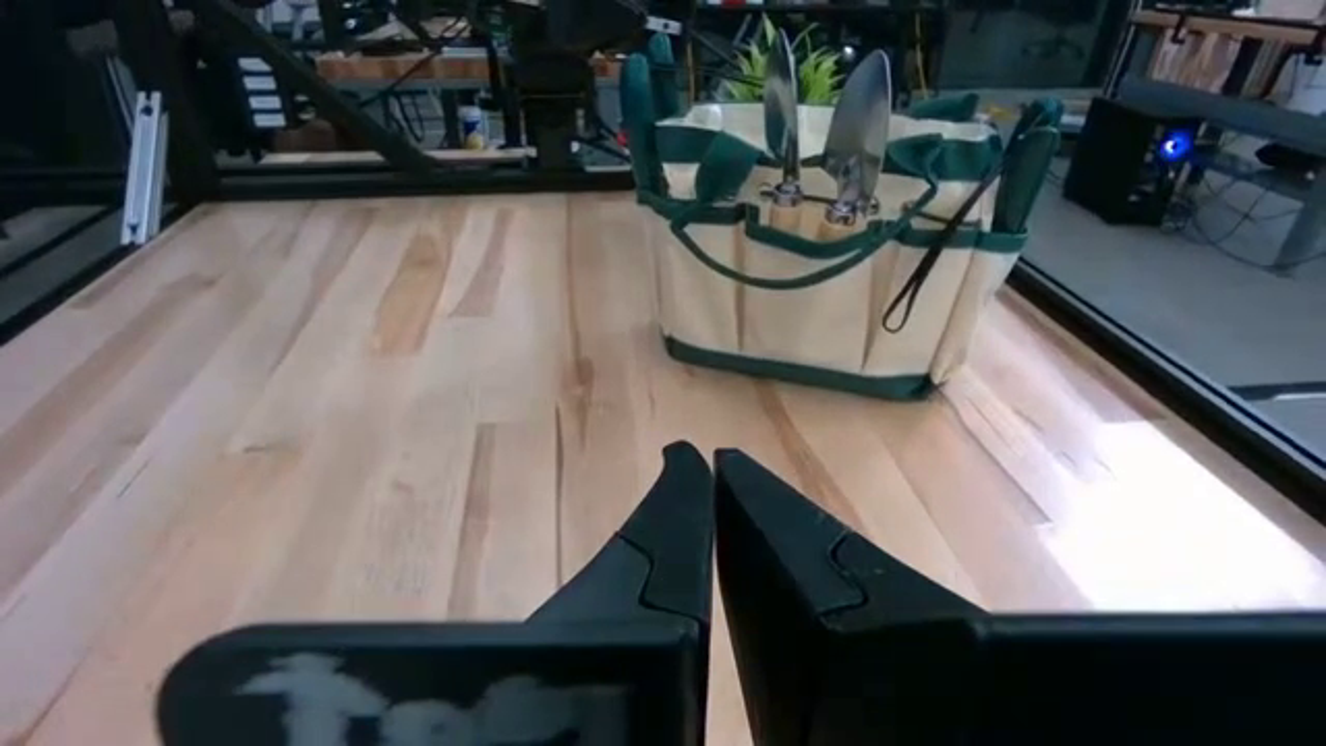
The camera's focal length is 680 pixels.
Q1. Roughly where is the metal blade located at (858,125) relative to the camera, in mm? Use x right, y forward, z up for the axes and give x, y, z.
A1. [94, 318, 115]

